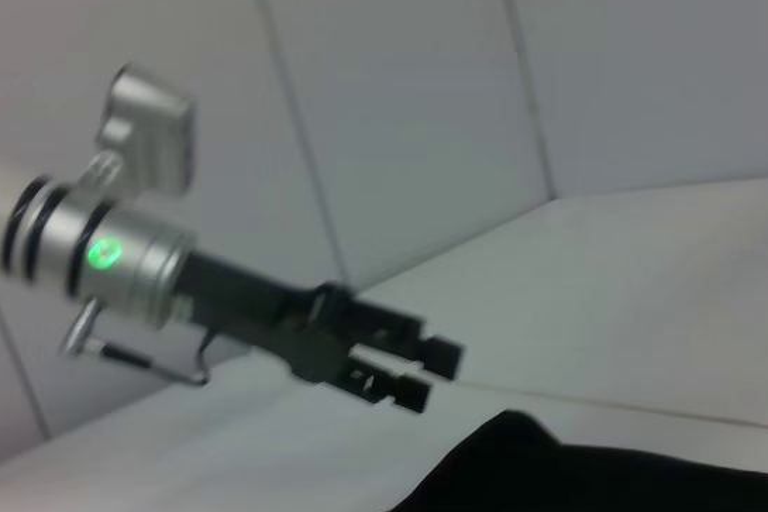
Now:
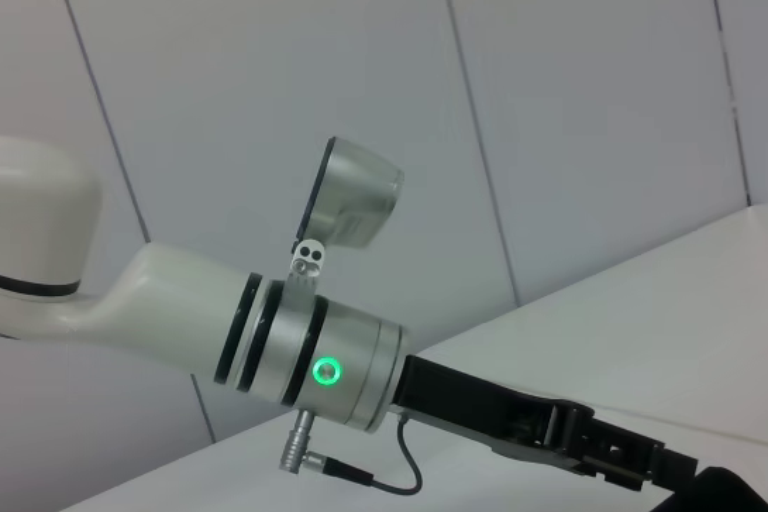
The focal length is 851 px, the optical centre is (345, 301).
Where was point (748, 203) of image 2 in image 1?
[552, 198]
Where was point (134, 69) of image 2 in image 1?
out of view
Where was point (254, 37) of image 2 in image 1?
[79, 28]
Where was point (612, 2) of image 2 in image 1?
[427, 8]
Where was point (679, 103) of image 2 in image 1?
[491, 104]
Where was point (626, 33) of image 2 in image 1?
[441, 37]
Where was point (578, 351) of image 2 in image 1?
hidden
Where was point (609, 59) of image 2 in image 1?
[427, 62]
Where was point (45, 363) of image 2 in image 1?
out of view
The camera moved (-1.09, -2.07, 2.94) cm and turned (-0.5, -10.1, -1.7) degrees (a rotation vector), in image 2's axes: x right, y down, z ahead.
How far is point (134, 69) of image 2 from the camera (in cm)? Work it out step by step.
Same point in image 1: out of view, so can't triangulate
Depth by eye ≈ 83.4 cm
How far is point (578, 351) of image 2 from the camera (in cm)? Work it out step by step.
Same point in image 1: hidden, so can't triangulate
Depth by eye ≈ 81.1 cm
